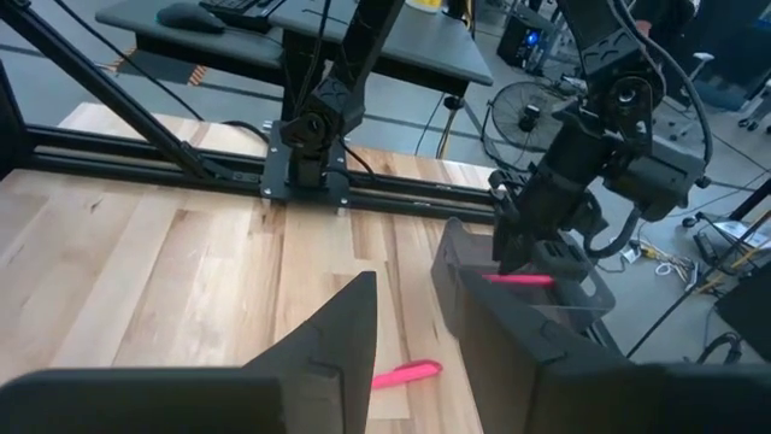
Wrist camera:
Measured at the fingertips, my distance to the pink marker seen at (418,369) is 33.1 cm.
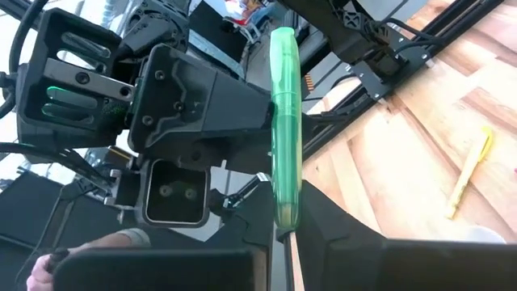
Measured at the fingertips, my distance to the green marker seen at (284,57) is 5.4 cm.
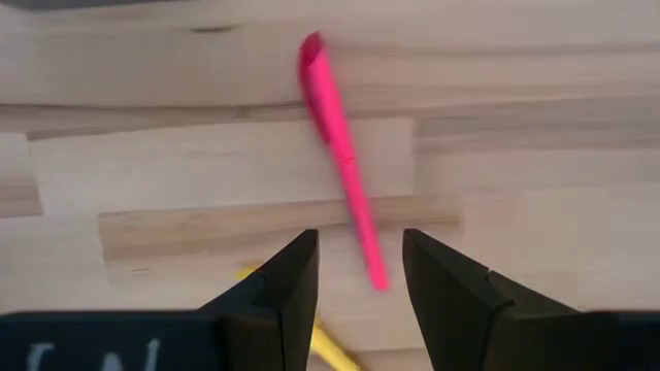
Measured at the fingertips, my distance to the pink marker seen at (315,73) is 9.6 cm.
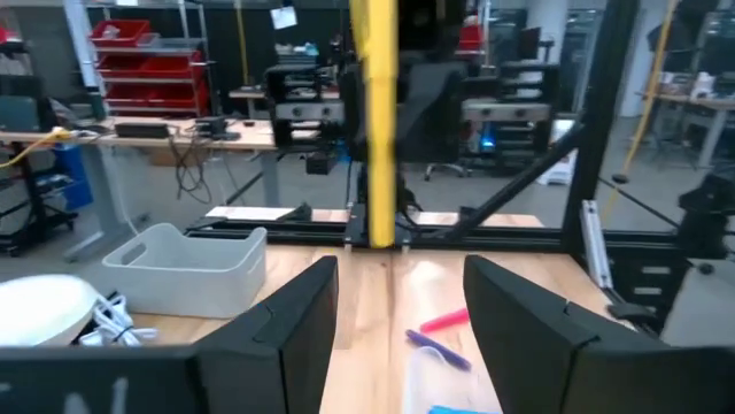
Measured at the fingertips, my distance to the pink marker seen at (455,317) is 44.3 cm.
